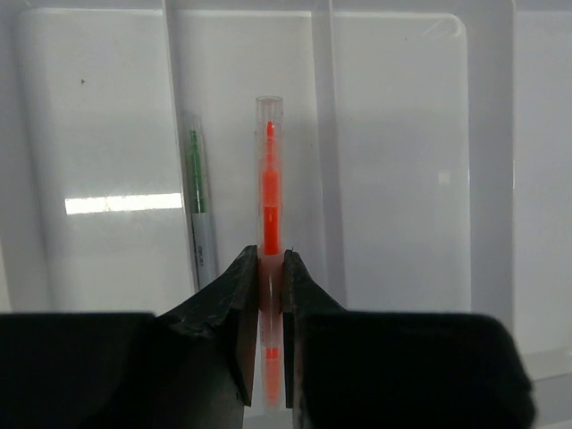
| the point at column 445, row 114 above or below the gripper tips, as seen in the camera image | above |
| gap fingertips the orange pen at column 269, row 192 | 4 centimeters |
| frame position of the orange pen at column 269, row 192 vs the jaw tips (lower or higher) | higher |
